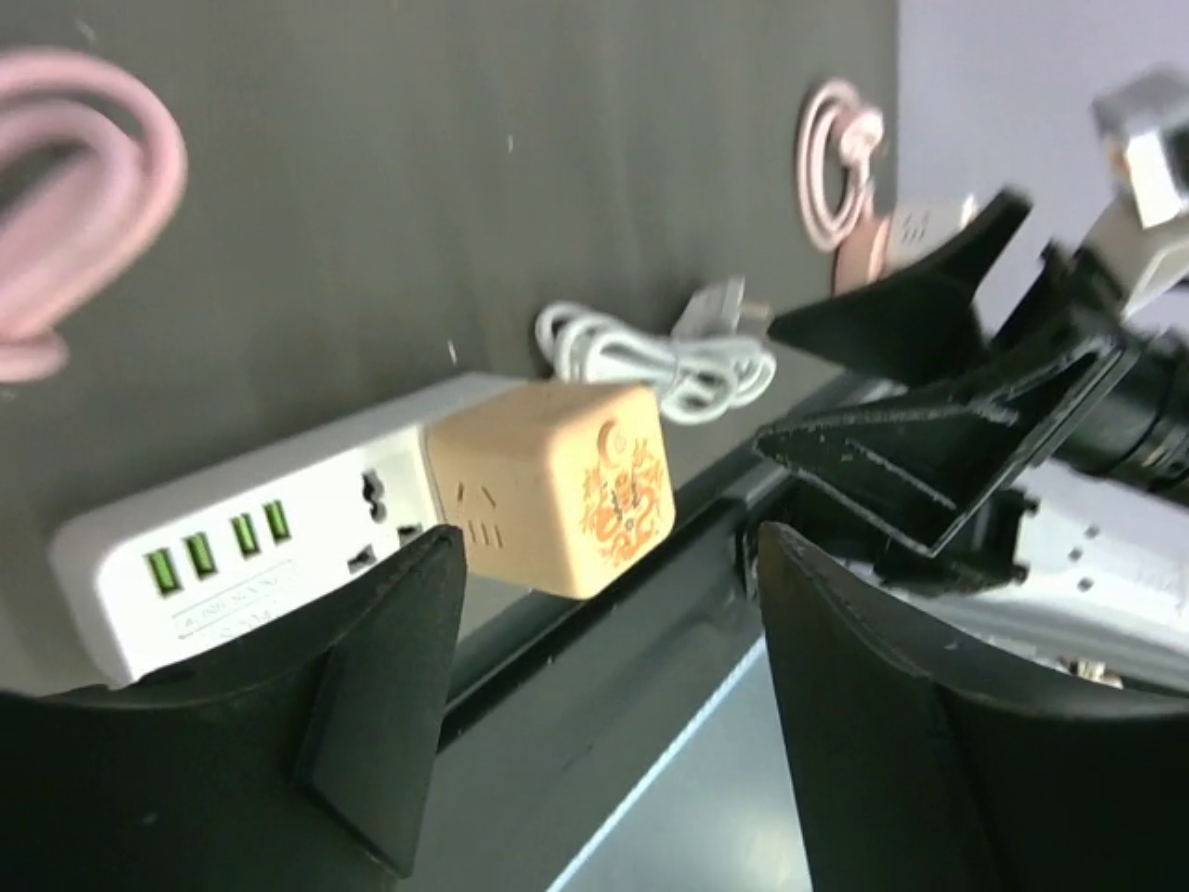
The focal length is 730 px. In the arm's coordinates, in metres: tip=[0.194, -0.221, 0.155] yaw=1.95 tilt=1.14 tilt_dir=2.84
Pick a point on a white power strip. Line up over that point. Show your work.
White power strip: pixel (179, 567)
Spot straight below the gripper: (320, 494)
Offset right in the picture ≈ -0.039 m
Offset up in the picture ≈ -0.015 m
Picture right, in the arm's axes = (cos(yaw), sin(yaw)) = (cos(1.95), sin(1.95)) = (-0.370, 0.929)
Picture up, in the arm's axes = (-sin(yaw), cos(yaw)) = (-0.929, -0.370)
Move = offset right * picture right + offset up * picture up = -0.039 * (-0.370, 0.929) + (-0.015) * (-0.929, -0.370) = (0.028, -0.031) m
New position = tip + move = (0.194, -0.221) + (0.028, -0.031) = (0.222, -0.252) m
Distance to move = sqrt(0.028^2 + (-0.031)^2) = 0.042 m
Lined up to begin with (within 0.02 m)? 0.042 >= 0.02, so no
